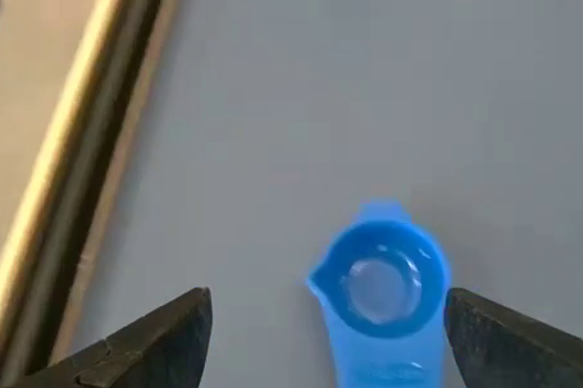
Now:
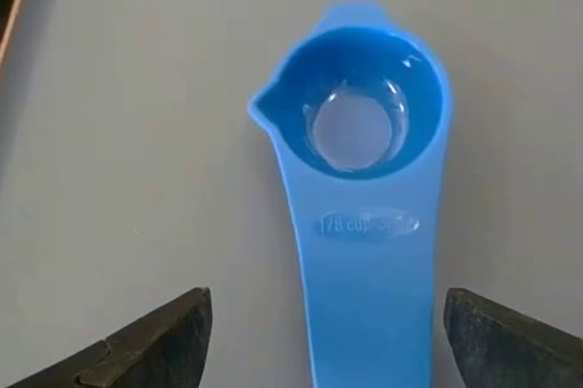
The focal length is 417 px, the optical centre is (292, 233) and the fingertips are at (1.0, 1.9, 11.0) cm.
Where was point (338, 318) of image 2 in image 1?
out of view
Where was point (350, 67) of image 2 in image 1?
[377, 245]
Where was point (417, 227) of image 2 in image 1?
[428, 374]
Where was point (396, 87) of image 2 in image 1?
[411, 262]
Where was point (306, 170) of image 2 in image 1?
[348, 330]
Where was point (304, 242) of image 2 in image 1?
[345, 383]
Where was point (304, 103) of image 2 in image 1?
[342, 274]
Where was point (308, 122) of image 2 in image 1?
[346, 289]
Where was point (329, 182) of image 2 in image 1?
[365, 340]
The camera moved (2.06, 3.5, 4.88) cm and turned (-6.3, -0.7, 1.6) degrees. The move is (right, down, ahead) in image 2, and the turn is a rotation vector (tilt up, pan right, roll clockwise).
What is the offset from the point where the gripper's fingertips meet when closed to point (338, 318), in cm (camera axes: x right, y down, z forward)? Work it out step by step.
In image 1: out of view, so can't triangulate
Depth ≈ 10.5 cm
Right of the camera = (x − centre x) × depth ÷ focal length = (338 − 292) × 10.5 ÷ 417 = 1.2 cm
Down from the camera = (y − centre y) × depth ÷ focal length = (318 − 233) × 10.5 ÷ 417 = 2.1 cm
Offset = (right, down, depth) − fingertips = (1.2, 2.1, 10.5) − (1.0, 1.9, 11.0) = (0.2, 0.2, -0.5) cm
If I closed now, would that point be between the fingertips? yes
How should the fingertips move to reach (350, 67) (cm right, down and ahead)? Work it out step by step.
In image 1: (377, 245)
Lens distortion: small
Without the rotation = (377, 245) rotated by (6.3, 0.7, -1.6) degrees = (382, 197)
Shift in y = 197 − 67 = 130 px
Pixels from centre = 197 − 233 = -36 px
Depth = (focal length × move down − pixels from centre × move ahead) ÷ shift = (417 × 3.5 − (-36) × 4.88) ÷ 130 = (1459.5 − (-175.68)) ÷ 130 = 1635.18 ÷ 130 = 12.6 cm
Right of the camera = (x − centre x) × depth ÷ focal length = (350 − 292) × 12.6 ÷ 417 = 1.8 cm
Down from the camera = (y − centre y) × depth ÷ focal length = (67 − 233) × 12.6 ÷ 417 = -5.0 cm
Offset = (right, down, depth) − fingertips = (1.8, -5.0, 12.6) − (1.0, 1.9, 11.0) = (0.8, -6.9, 1.6) cm
If I closed now, would that point be between the fingertips? no
